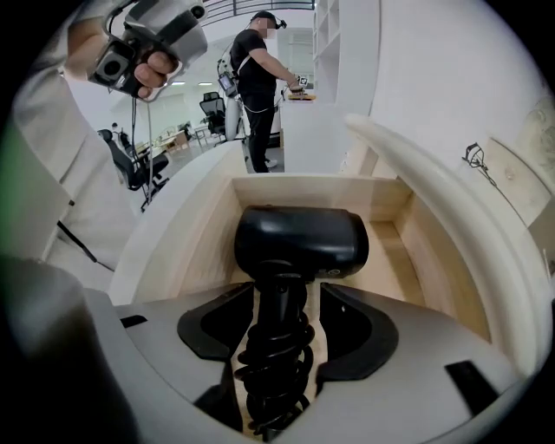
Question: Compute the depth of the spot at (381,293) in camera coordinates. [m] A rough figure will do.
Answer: Roughly 0.13m

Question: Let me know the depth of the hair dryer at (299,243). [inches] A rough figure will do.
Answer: Roughly 4in

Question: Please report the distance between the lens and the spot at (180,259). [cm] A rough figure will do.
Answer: Roughly 8cm

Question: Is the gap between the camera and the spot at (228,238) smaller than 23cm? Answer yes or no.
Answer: Yes

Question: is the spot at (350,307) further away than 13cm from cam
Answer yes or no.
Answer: No

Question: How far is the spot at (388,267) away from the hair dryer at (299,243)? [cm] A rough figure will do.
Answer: Roughly 14cm

